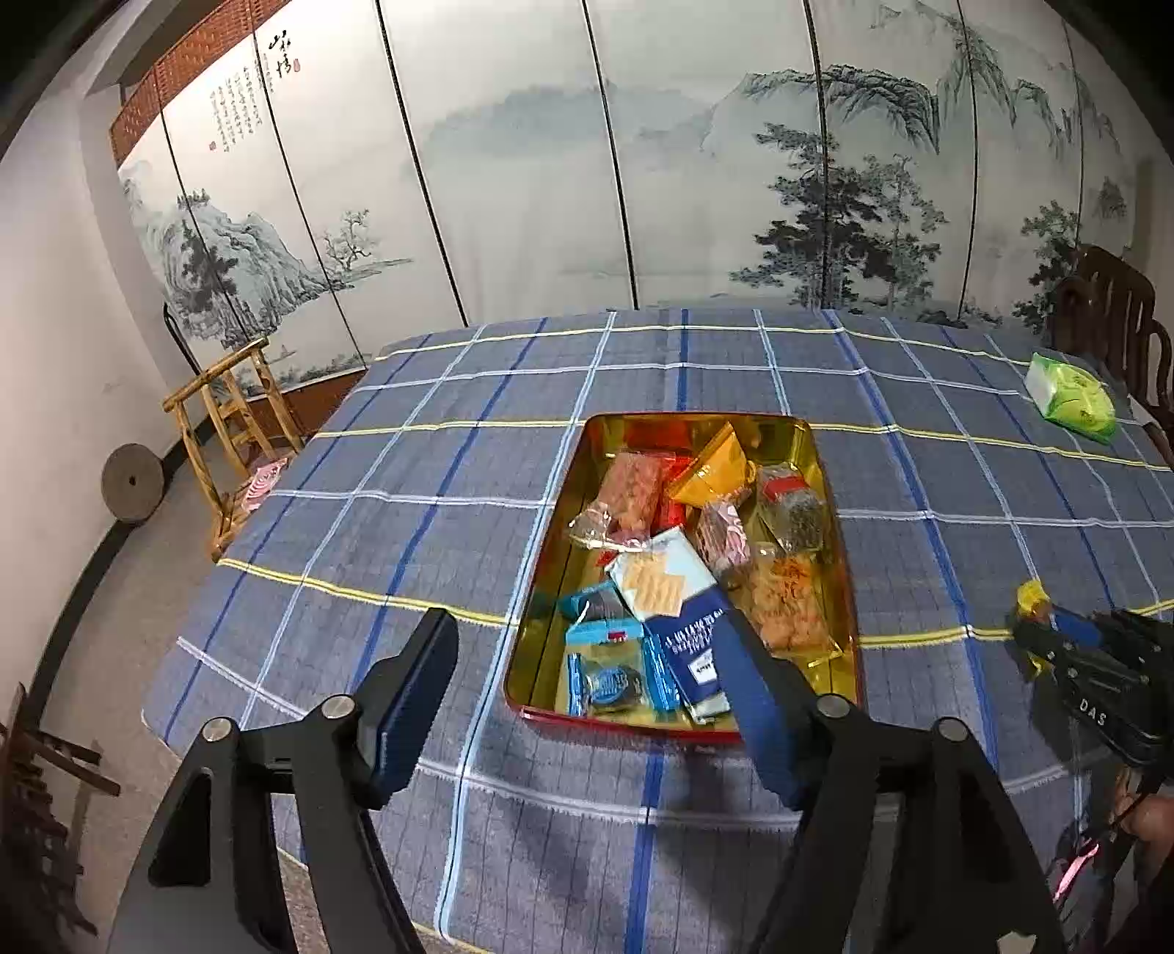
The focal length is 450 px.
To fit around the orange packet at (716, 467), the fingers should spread 1.6 inches.
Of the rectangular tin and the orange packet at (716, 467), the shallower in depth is the rectangular tin.
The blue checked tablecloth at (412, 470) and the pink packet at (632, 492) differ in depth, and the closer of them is the pink packet.
